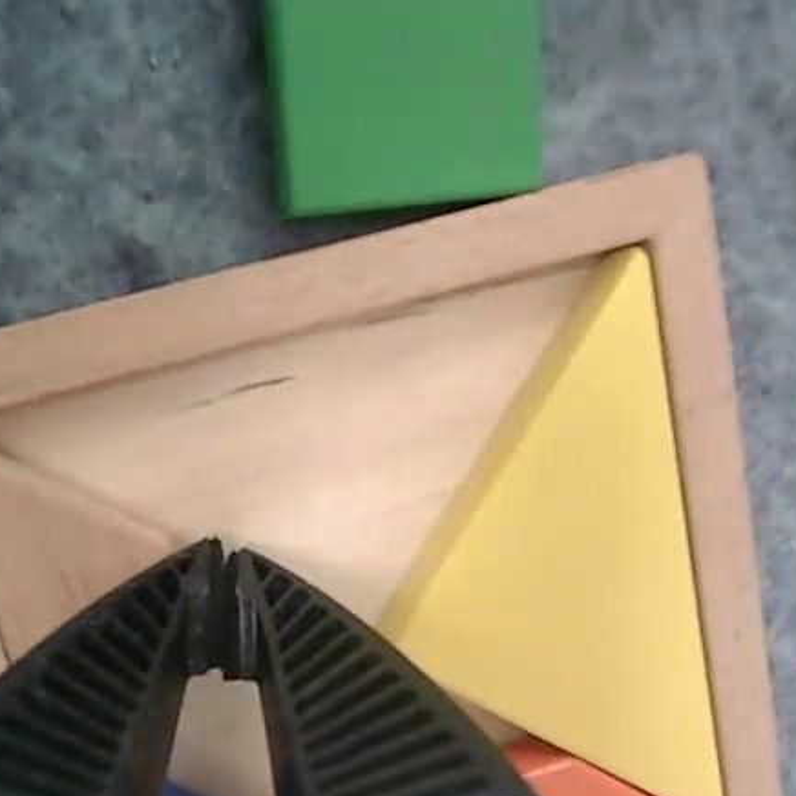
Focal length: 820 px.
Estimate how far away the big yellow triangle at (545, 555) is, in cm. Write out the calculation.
Actual span ≈ 4.3 cm
Opposite edges: (409, 575), (688, 535)
Span in the image = √((688 − 409)² + (575 − 535)²) = 282 px
Depth = focal length × actual span / span in the image = 820 × 4.3 / 282 = 12.5 cm
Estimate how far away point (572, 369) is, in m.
0.120
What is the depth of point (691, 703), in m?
0.133
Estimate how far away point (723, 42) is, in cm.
12.2
